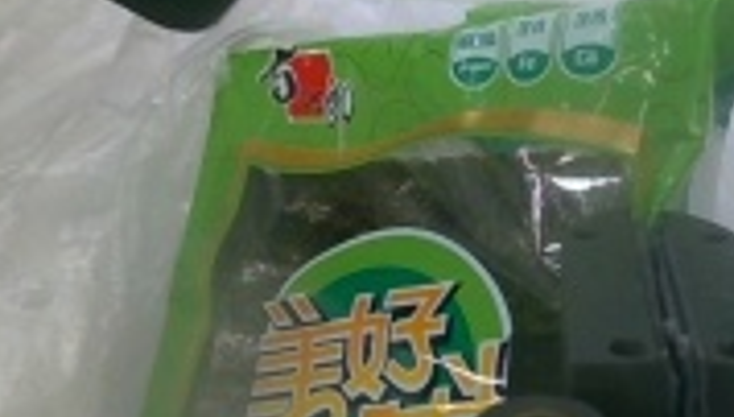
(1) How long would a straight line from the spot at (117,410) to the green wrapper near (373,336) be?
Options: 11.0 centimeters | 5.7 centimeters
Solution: 11.0 centimeters
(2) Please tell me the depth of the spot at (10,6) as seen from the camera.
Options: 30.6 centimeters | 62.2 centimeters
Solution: 30.6 centimeters
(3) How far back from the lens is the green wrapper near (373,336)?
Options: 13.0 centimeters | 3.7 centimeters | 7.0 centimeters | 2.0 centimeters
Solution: 13.0 centimeters
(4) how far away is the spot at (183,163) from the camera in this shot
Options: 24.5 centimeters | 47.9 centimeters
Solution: 24.5 centimeters
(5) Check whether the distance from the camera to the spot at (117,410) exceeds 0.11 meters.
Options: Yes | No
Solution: Yes
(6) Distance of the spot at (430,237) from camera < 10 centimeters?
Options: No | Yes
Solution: No
